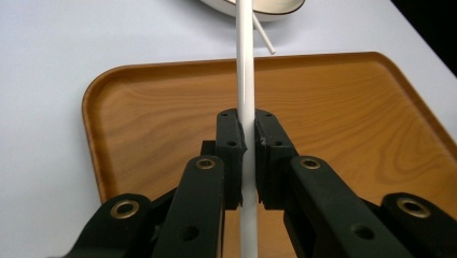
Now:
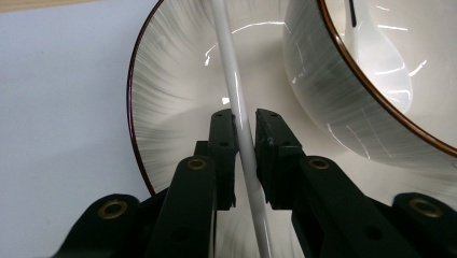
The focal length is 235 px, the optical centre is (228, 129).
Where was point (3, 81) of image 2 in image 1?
out of view
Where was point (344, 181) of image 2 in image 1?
on the gripper
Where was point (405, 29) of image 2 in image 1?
out of view
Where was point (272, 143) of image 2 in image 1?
on the gripper
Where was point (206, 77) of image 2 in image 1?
out of view
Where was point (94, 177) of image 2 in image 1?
out of view
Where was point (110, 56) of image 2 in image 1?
out of view
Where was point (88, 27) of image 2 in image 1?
out of view
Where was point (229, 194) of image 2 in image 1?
on the gripper
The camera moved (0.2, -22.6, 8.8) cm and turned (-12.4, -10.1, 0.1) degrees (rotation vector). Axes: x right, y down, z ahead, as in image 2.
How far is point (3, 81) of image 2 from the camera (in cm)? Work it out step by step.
Match in image 1: out of view, so can't triangulate
Depth ≈ 11.3 cm
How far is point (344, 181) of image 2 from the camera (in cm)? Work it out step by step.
Match in image 1: it moves with the camera, so can't triangulate
Depth ≈ 6.5 cm
